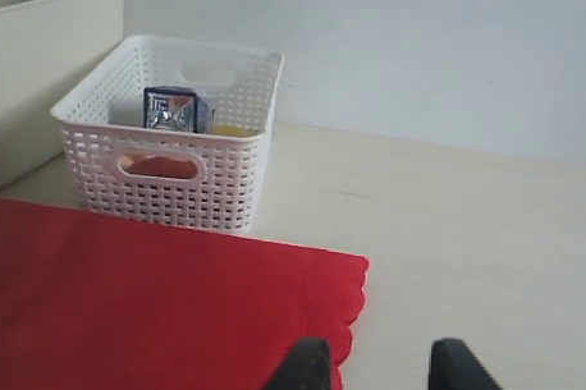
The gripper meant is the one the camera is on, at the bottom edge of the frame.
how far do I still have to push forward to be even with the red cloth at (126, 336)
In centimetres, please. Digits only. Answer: 22.4
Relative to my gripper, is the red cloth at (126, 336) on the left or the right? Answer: left
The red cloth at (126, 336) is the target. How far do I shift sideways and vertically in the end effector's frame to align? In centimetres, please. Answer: left 14.7, then down 12.7
